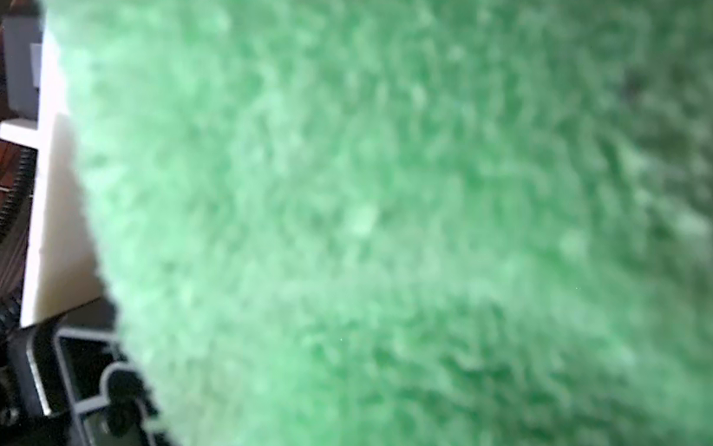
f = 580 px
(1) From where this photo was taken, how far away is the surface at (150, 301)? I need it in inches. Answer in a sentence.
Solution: The camera is 2.1 in from the surface at (150, 301).
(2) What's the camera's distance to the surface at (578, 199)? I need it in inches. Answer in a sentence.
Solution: The camera is 1.8 in from the surface at (578, 199).
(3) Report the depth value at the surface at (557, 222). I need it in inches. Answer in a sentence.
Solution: That's 1.8 in.
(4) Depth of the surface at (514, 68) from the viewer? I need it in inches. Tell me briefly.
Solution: Maybe 1.7 in.
